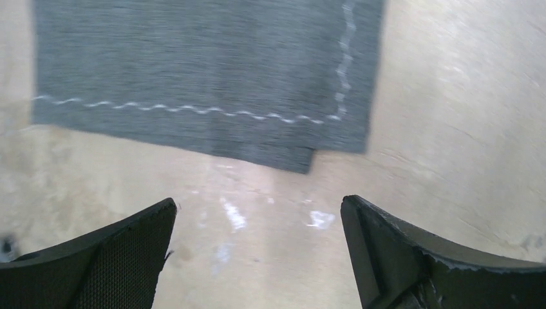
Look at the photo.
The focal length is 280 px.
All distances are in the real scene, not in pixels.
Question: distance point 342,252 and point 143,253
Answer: 15.3cm.

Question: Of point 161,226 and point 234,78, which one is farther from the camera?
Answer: Point 234,78.

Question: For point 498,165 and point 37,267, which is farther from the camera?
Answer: Point 498,165.

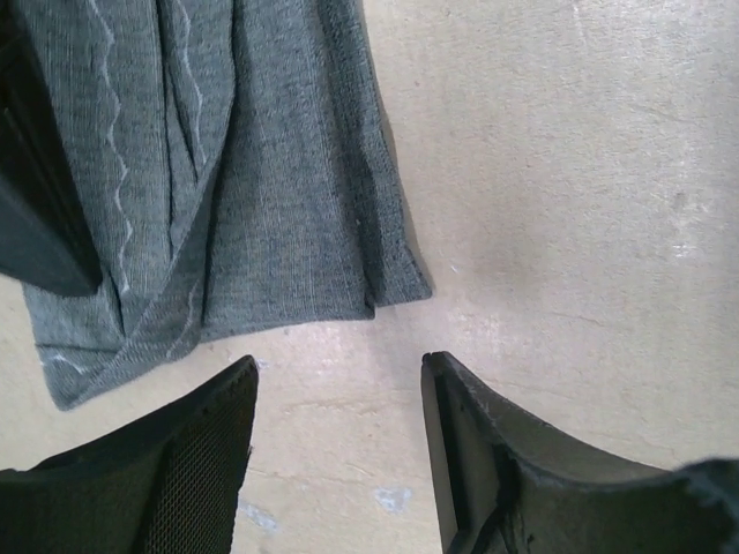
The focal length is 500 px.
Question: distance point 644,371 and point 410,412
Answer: 9.1cm.

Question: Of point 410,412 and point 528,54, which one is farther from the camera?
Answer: Point 410,412.

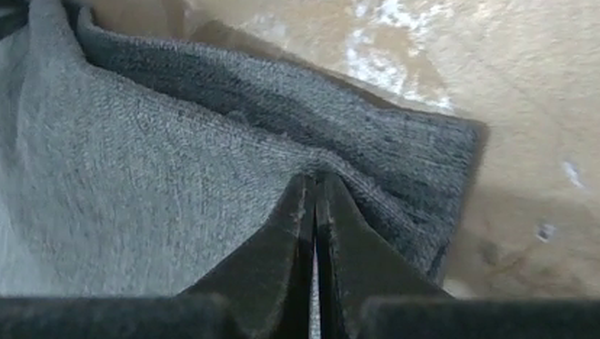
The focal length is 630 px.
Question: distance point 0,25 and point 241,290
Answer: 16.7cm.

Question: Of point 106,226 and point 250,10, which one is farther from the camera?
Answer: Point 106,226.

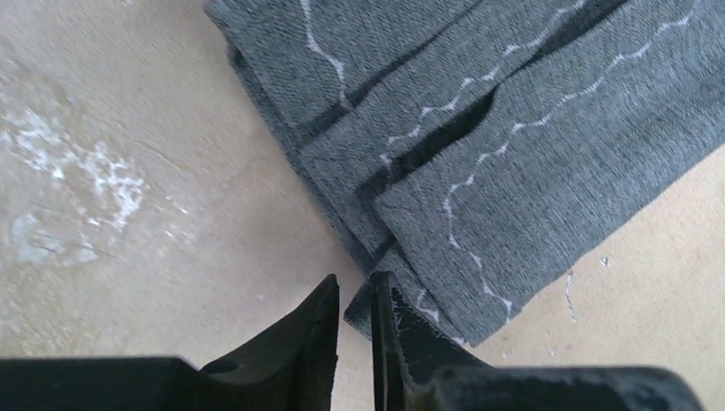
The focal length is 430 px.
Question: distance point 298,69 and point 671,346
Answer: 25.5cm.

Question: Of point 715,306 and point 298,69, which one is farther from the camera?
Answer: Point 715,306.

